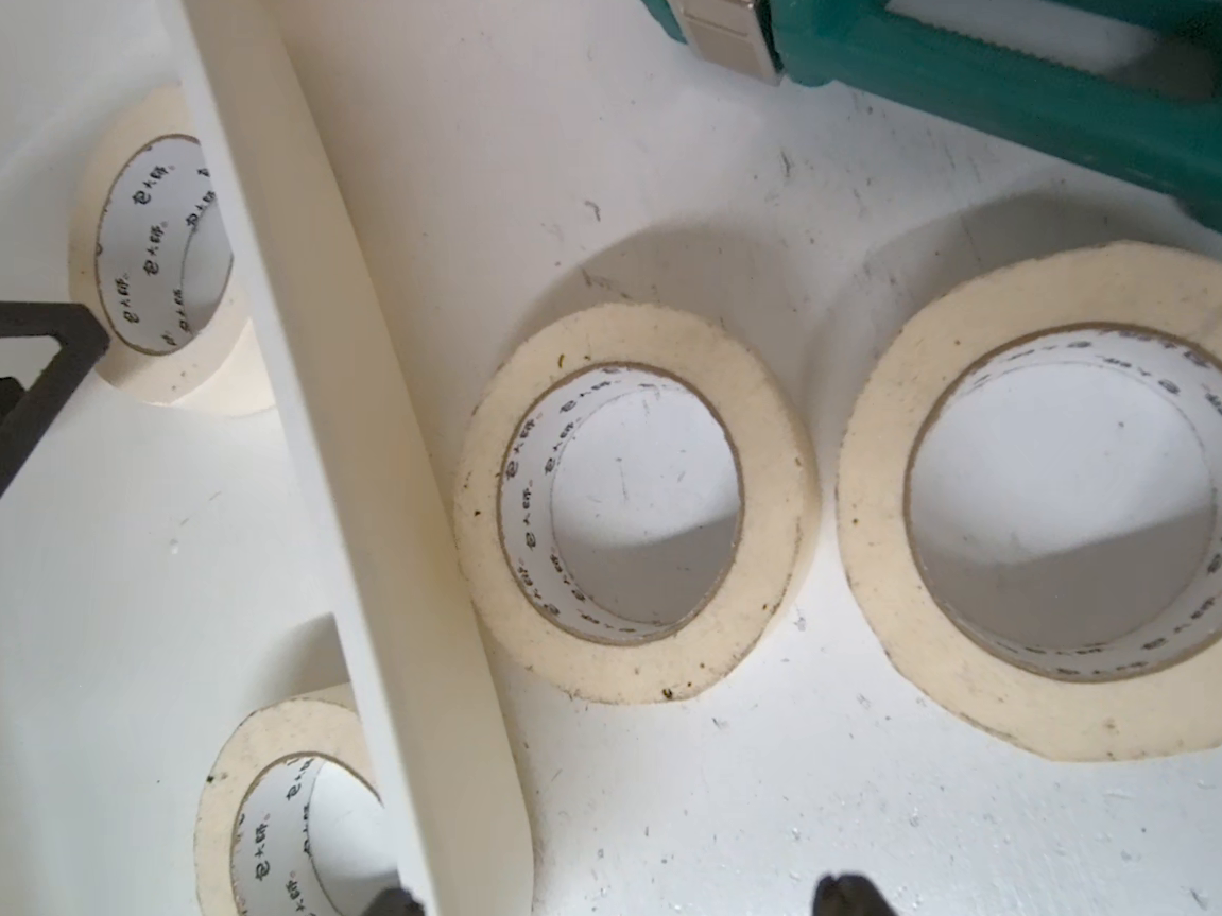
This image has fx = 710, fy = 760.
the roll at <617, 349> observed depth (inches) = 8.5
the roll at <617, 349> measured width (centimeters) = 11.2
